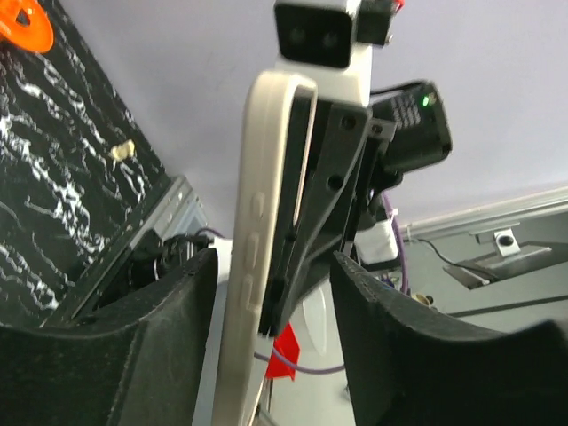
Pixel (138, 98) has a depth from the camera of 68.5 cm.
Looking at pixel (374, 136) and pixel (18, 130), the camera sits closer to pixel (374, 136).
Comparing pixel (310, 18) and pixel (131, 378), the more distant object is pixel (310, 18).
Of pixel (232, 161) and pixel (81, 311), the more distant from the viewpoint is pixel (232, 161).
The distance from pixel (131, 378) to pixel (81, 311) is 49.4 cm.
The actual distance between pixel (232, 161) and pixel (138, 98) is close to 22.5 cm.
